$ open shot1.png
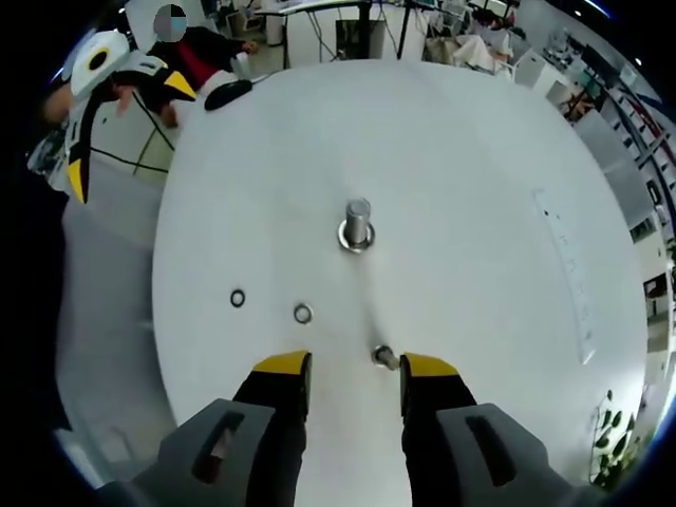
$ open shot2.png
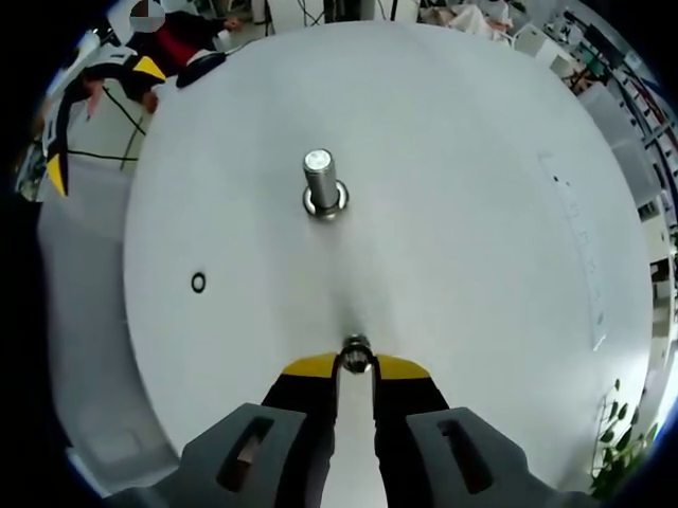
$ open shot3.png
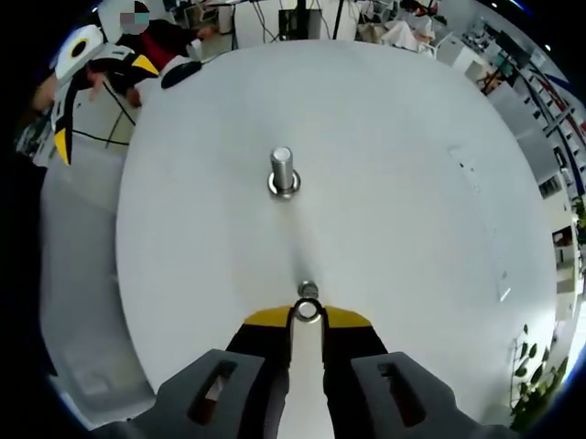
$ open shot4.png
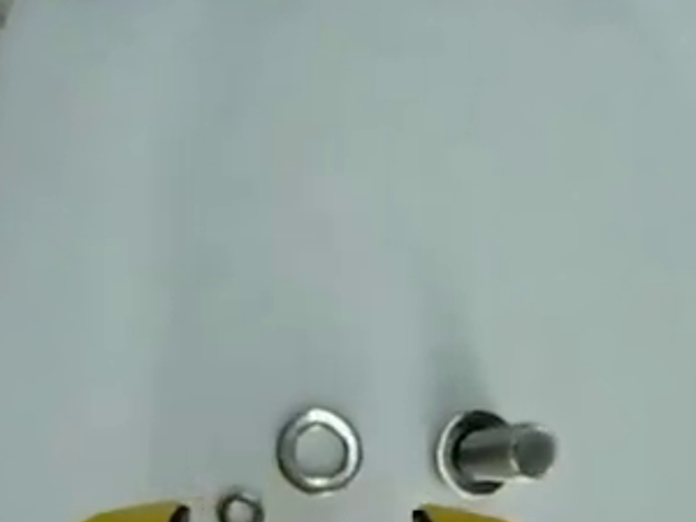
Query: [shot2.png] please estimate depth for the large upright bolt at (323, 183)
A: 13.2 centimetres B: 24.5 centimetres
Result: A
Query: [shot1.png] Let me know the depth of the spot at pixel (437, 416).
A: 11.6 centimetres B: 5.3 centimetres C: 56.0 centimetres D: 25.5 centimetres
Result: B
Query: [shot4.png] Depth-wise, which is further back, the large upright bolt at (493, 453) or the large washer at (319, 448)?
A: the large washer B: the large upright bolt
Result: A
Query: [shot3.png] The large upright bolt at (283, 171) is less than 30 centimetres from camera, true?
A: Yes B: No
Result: A
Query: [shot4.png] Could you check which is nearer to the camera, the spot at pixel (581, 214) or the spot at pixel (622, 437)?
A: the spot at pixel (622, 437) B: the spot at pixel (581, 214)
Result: A
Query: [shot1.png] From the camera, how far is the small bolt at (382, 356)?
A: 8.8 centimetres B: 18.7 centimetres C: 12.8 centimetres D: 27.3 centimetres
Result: B
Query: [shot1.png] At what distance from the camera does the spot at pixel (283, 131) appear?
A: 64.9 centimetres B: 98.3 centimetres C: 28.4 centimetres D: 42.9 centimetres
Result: C
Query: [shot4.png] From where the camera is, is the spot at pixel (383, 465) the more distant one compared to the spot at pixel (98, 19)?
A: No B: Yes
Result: A
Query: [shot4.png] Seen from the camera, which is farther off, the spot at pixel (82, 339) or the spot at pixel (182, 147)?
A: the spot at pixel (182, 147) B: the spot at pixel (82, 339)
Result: A
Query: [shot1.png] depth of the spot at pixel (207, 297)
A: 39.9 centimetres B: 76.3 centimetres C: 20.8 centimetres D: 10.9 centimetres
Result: C
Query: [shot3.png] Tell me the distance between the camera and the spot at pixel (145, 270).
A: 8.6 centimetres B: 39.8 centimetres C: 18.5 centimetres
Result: C
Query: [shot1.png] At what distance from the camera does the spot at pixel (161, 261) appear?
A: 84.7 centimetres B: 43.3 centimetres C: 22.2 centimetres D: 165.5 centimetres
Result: C
